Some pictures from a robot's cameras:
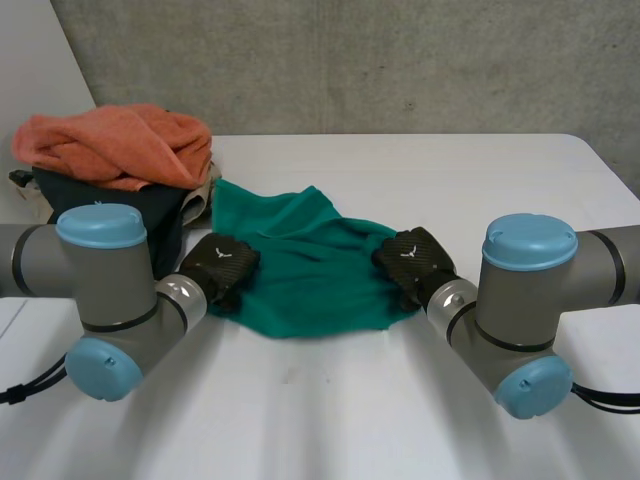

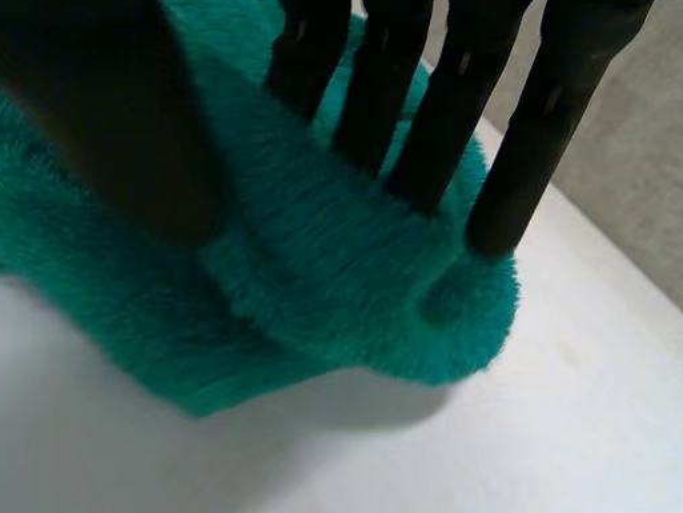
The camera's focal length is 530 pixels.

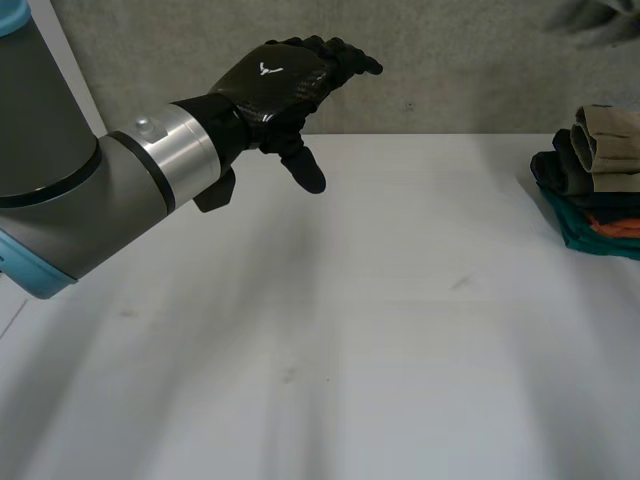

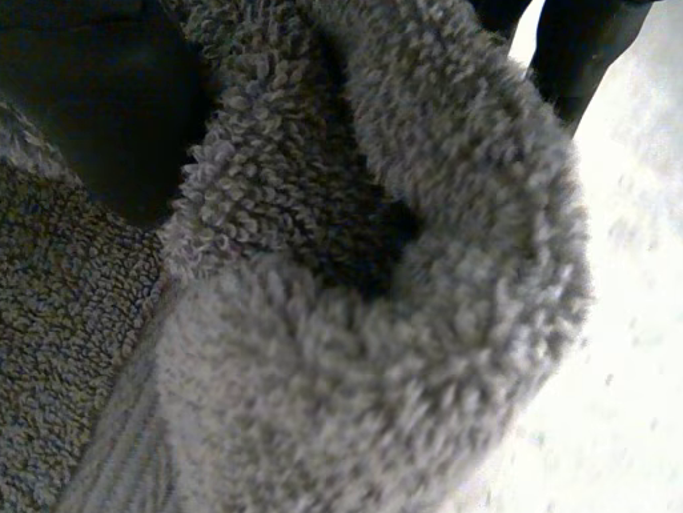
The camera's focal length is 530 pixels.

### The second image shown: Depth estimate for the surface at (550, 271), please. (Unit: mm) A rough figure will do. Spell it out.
three hundred sixty-three millimetres

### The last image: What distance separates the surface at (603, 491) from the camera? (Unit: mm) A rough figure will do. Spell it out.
four hundred sixty-nine millimetres

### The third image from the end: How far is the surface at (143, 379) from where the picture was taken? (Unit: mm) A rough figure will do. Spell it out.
one hundred twenty-two millimetres

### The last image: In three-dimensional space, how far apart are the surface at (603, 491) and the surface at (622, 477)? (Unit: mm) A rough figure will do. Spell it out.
twenty-five millimetres

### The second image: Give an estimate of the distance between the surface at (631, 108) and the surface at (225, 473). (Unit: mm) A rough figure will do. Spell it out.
five hundred eighty-nine millimetres

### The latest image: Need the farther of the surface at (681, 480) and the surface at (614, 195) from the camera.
the surface at (614, 195)

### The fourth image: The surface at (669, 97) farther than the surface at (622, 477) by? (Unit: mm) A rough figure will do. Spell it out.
one hundred eighty millimetres

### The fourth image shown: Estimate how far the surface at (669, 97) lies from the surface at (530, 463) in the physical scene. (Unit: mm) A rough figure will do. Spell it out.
four hundred eighty-eight millimetres

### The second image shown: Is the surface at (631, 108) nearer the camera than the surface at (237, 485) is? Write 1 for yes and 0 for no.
0

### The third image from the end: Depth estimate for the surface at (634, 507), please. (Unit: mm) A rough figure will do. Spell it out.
two hundred thirteen millimetres

